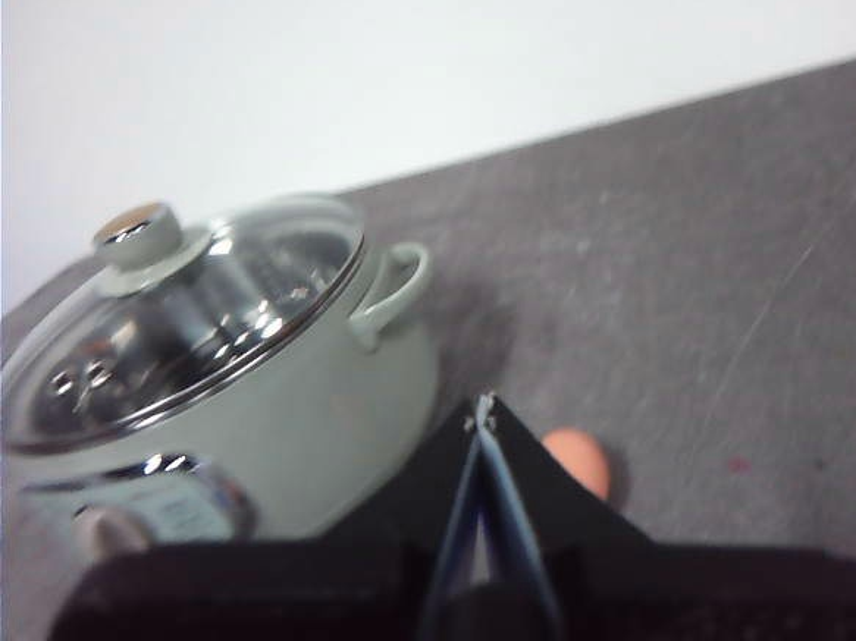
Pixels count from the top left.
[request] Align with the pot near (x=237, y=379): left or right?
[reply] Left.
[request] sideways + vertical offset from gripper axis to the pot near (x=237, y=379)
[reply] Left: 0.114 m, down: 0.080 m.
